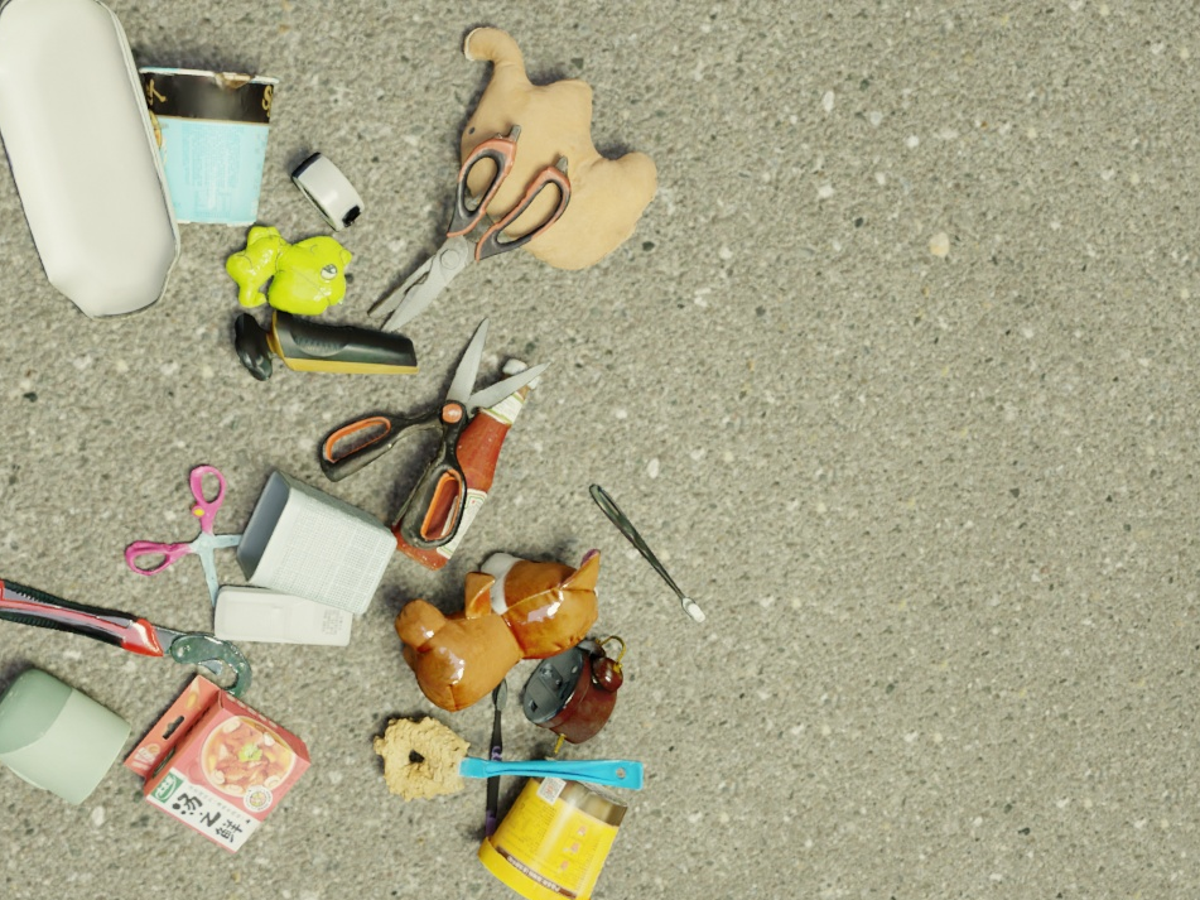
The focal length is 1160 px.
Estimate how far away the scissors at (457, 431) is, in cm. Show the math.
Edges: (543, 364), (406, 545)
Physical size across the view ≈ 20.3 cm
Apparent size = √((543 − 406)² + (545 − 364)²) = 227 px
Distance from the camera = focal length × physical size / apparent size = 1160 × 20.3 / 227 = 103.7 cm
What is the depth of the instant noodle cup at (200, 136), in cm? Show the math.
Edges: (207, 70), (207, 224)
Physical size across the view ≈ 12.6 cm
Apparent size = 224 − 70 = 154 px
Distance from the camera = focal length × physical size / apparent size = 1160 × 12.6 / 154 = 94.9 cm
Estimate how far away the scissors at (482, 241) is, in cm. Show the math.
Edges: (369, 310), (568, 172)
Physical size across the view ≈ 21.0 cm
Apparent size = √((568 − 369)² + (310 − 172)²) = 242 px
Distance from the camera = focal length × physical size / apparent size = 1160 × 21.0 / 242 = 100.7 cm
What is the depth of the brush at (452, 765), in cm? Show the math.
Edges: (385, 777), (643, 765)
Physical size across the view ≈ 24.1 cm
Apparent size = √((643 − 385)² + (777 − 765)²) = 258 px
Distance from the camera = focal length × physical size / apparent size = 1160 × 24.1 / 258 = 108.4 cm
